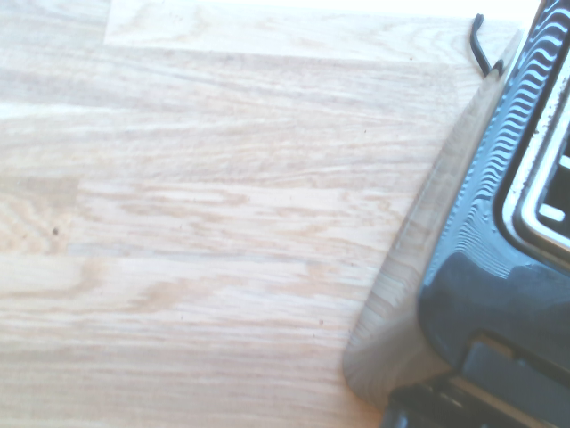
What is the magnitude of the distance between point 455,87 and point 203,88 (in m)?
0.193

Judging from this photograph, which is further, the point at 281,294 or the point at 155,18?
the point at 155,18

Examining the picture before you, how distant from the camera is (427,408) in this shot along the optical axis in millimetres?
278

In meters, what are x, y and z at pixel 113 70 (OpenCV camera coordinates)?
(-0.128, -0.102, 0.403)

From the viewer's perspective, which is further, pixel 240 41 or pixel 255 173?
pixel 240 41

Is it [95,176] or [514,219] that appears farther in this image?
[95,176]

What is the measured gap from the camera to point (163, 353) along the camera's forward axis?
0.335m

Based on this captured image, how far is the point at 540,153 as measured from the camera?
0.211 m

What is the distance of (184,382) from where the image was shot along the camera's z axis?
330mm

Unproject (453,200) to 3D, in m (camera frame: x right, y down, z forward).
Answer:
(0.062, -0.003, 0.200)

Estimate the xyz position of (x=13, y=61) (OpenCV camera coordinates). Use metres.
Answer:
(-0.200, -0.109, 0.400)

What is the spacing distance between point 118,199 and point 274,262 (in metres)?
0.115

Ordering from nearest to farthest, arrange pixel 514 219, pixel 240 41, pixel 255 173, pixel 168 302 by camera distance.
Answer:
1. pixel 514 219
2. pixel 168 302
3. pixel 255 173
4. pixel 240 41

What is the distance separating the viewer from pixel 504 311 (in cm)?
17.9

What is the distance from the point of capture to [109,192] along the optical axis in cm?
36.9

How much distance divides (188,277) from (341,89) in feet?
0.597

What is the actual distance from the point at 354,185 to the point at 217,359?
0.151 metres

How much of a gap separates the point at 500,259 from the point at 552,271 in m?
0.018

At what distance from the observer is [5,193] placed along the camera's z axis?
1.195ft

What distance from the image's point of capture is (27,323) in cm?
33.6

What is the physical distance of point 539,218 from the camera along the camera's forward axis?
0.650 ft

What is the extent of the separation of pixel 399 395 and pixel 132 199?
212mm

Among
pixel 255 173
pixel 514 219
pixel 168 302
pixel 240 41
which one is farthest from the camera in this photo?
pixel 240 41
